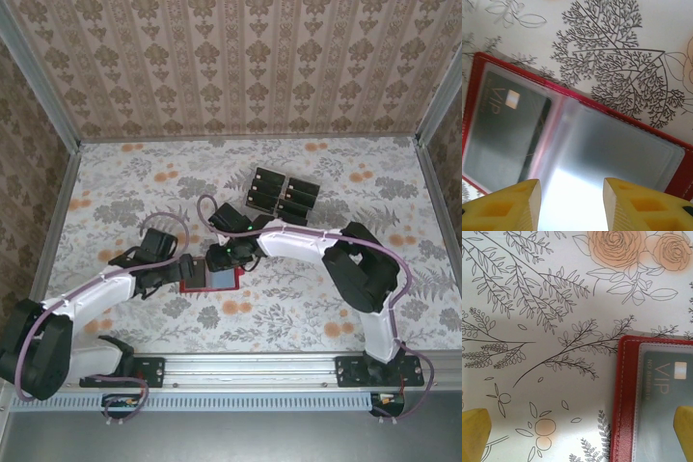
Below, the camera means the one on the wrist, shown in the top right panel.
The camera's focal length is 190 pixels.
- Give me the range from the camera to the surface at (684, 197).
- Somewhere near 102 mm.
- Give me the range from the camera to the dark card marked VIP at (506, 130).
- Somewhere near 128 mm.
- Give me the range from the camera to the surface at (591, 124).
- Somewhere near 114 mm.
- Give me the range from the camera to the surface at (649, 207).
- Somewhere near 74 mm.
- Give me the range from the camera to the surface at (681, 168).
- Somewhere near 101 mm.
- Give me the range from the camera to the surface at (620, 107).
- Somewhere near 108 mm.
